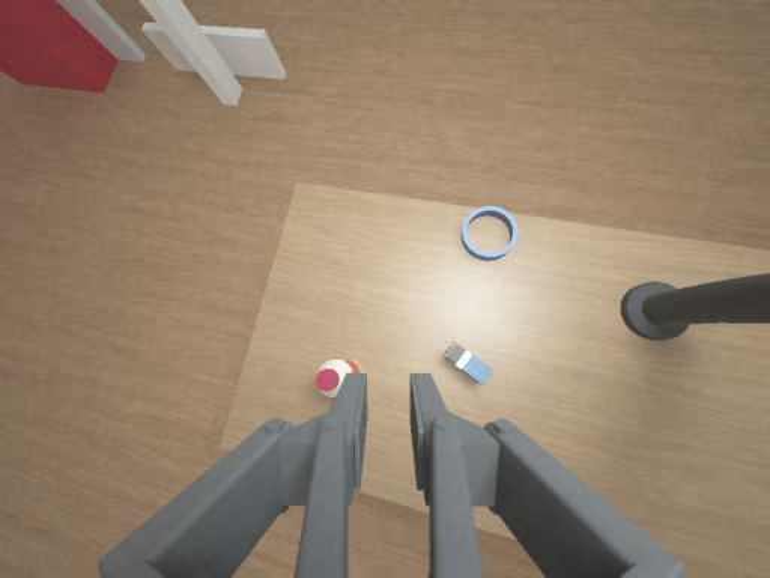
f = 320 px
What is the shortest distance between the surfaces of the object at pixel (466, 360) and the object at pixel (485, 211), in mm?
Roughly 152 mm
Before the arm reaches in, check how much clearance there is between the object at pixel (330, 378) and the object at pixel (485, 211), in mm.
Roughly 272 mm
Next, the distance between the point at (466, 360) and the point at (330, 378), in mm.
Roughly 208 mm
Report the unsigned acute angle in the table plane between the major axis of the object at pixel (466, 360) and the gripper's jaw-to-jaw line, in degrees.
Roughly 38°
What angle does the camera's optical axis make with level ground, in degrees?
Roughly 76°
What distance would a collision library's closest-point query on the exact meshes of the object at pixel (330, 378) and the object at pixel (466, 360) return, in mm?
Roughly 139 mm
